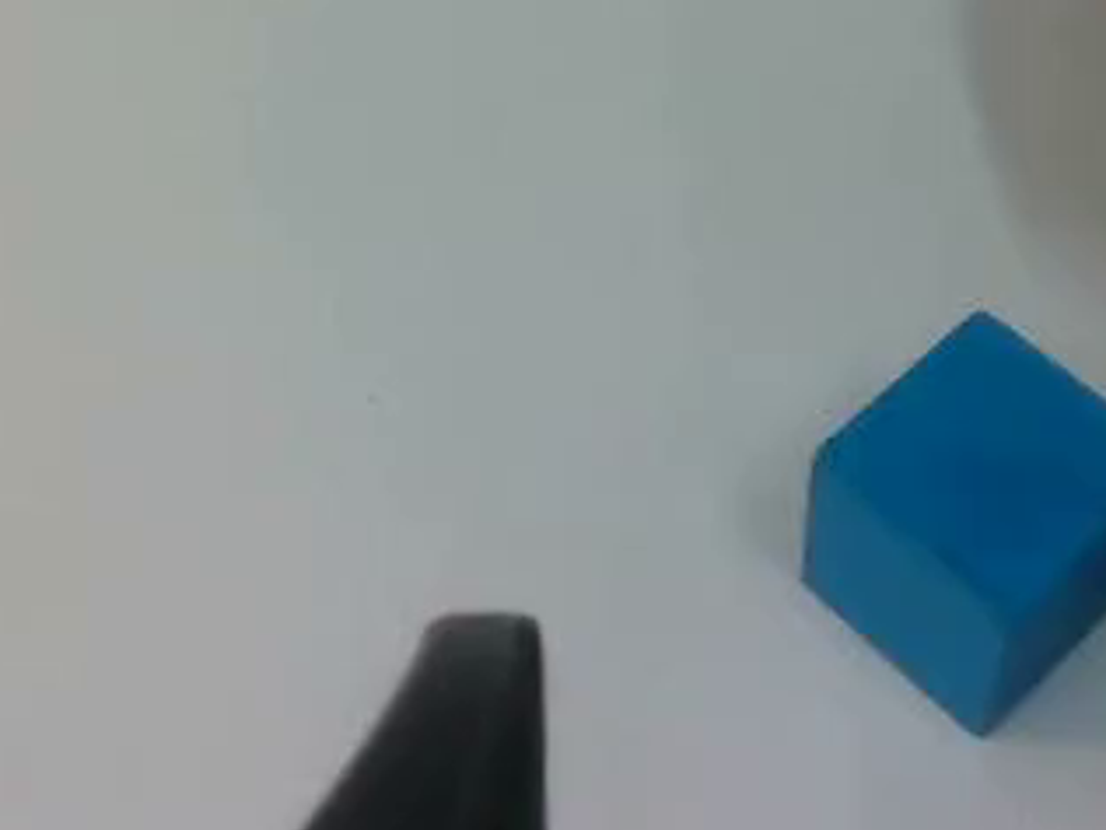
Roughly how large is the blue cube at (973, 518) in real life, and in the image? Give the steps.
True span ≈ 6.7 cm
Opposite edges: (865, 637), (1092, 389)
Apparent span = √((1092 - 865)² + (637 - 389)²) = 336 px
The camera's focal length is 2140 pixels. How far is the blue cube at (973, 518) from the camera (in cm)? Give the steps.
Depth = focal length × true span / apparent span = 2140 × 6.7 / 336 = 42.7 cm
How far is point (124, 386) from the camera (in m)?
0.48
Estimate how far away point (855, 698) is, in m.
0.42
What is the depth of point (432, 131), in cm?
52.0
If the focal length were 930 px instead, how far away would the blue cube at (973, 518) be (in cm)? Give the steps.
Depth = focal length × true span / apparent span = 930 × 6.7 / 336 = 18.5 cm
